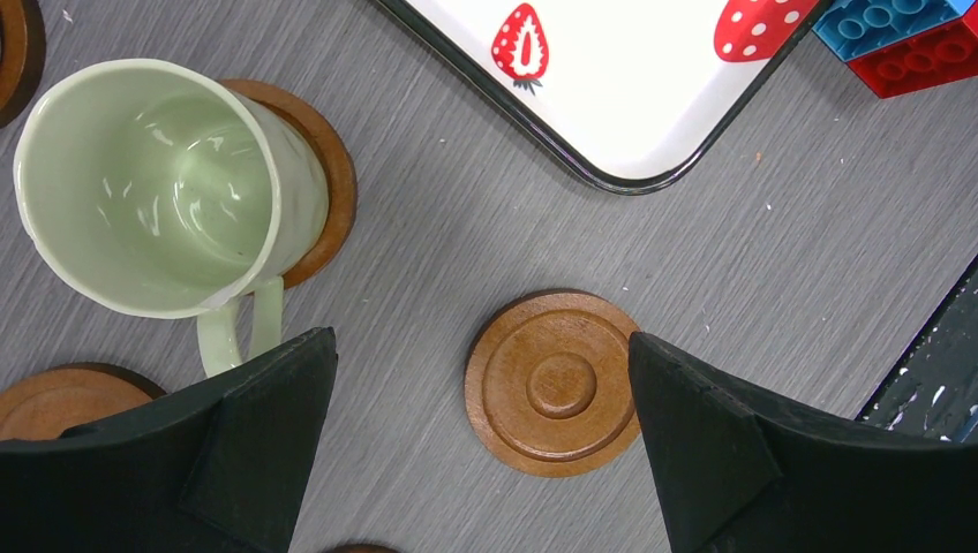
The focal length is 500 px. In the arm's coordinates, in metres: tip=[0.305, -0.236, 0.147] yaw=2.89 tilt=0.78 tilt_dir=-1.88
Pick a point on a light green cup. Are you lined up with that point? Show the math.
Light green cup: pixel (171, 181)
Spot straight below the gripper: (469, 288)
Gap right in the picture ≈ -0.148 m
Gap up in the picture ≈ 0.056 m
Picture right, in the arm's axes = (cos(yaw), sin(yaw)) = (cos(2.89), sin(2.89)) = (-0.969, 0.249)
Picture up, in the arm's axes = (-sin(yaw), cos(yaw)) = (-0.249, -0.969)
Move = gap right × picture right + gap up × picture up = -0.148 × (-0.969, 0.249) + 0.056 × (-0.249, -0.969) = (0.129, -0.091) m
New position = tip + move = (0.305, -0.236) + (0.129, -0.091) = (0.434, -0.327) m
Distance to move = √(0.129² + (-0.091)²) = 0.158 m
Lined up (within 0.02 m)? 0.158 ≥ 0.02, so no
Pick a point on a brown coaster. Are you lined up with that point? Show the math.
Brown coaster: pixel (303, 115)
Spot straight below the gripper: (469, 288)
Gap right in the picture ≈ -0.084 m
Gap up in the picture ≈ 0.090 m
Picture right, in the arm's axes = (cos(yaw), sin(yaw)) = (cos(2.89), sin(2.89)) = (-0.969, 0.249)
Picture up, in the arm's axes = (-sin(yaw), cos(yaw)) = (-0.249, -0.969)
Move = gap right × picture right + gap up × picture up = -0.084 × (-0.969, 0.249) + 0.090 × (-0.249, -0.969) = (0.059, -0.108) m
New position = tip + move = (0.305, -0.236) + (0.059, -0.108) = (0.364, -0.344) m
Distance to move = √(0.059² + (-0.108)²) = 0.123 m
Lined up (within 0.02 m)? 0.123 ≥ 0.02, so no
